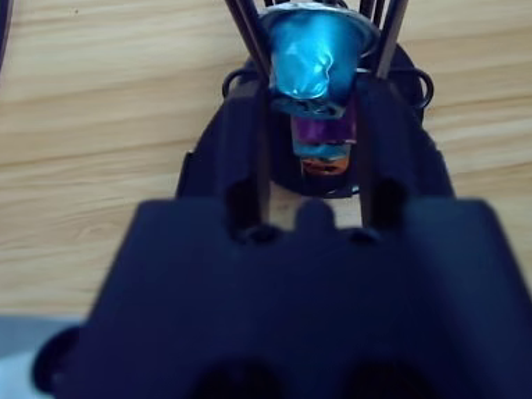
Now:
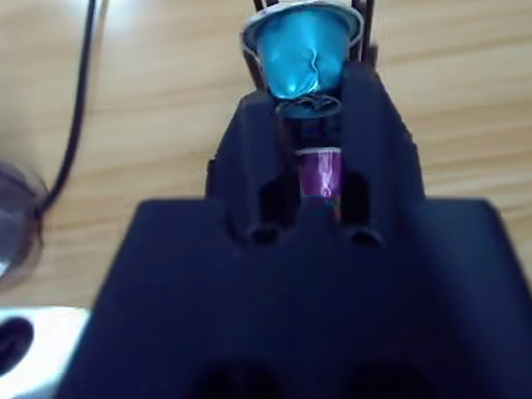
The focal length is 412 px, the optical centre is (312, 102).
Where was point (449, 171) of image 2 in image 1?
[479, 111]
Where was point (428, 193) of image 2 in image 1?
[455, 139]
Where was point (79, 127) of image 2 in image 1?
[5, 41]
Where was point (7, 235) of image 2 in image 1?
out of view
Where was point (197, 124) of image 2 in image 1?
[159, 42]
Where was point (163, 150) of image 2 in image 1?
[113, 74]
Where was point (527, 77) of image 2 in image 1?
out of view
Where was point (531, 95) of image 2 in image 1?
out of view
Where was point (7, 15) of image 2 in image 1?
out of view
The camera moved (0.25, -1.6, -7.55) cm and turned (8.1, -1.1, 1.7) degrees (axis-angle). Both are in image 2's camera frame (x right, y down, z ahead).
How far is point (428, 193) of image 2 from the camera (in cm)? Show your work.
In image 1: (455, 139)
Lens distortion: small
Without the rotation = (455, 139) rotated by (-8.1, 1.1, -1.7) degrees = (469, 195)
Shift in x = 469 - 428 = 41 px
Pixels from centre = 469 - 312 = 157 px
Depth = (focal length · move right - pixels from centre · move ahead) / shift = (412 · 0.25 - 157 · (-7.55)) / 41 = (103 - (-1185.35)) / 41 = 1288.35 / 41 = 31.4 cm
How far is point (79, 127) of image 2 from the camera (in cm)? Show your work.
In image 1: (5, 41)
Lens distortion: small
Without the rotation = (5, 41) rotated by (-8.1, 1.1, -1.7) degrees = (19, 109)
Shift in x = 19 - 79 = -60 px
Pixels from centre = 19 - 312 = -293 px
Depth = (focal length · move right - pixels from centre · move ahead) / shift = (412 · 0.25 - (-293) · (-7.55)) / (-60) = (103 - 2212.15) / (-60) = -2109.15 / (-60) = 35.2 cm
